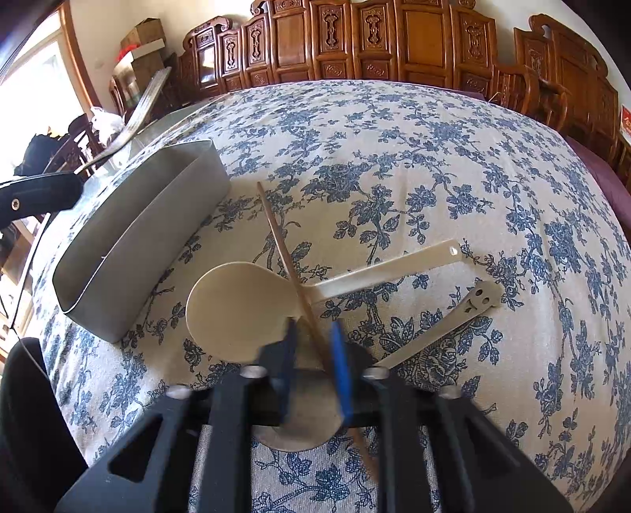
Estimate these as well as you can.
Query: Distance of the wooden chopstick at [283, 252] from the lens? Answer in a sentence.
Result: The wooden chopstick at [283, 252] is at a depth of 16.8 cm.
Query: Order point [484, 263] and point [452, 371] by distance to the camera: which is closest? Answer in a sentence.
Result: The nearer to the camera, of point [484, 263] and point [452, 371], is point [452, 371].
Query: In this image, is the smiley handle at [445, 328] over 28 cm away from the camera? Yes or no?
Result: no
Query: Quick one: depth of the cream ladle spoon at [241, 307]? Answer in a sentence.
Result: In this image, the depth of the cream ladle spoon at [241, 307] is roughly 12.8 cm.
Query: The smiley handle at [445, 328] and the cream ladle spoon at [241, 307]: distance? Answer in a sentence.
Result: The Euclidean distance from the smiley handle at [445, 328] to the cream ladle spoon at [241, 307] measures 11.5 cm.
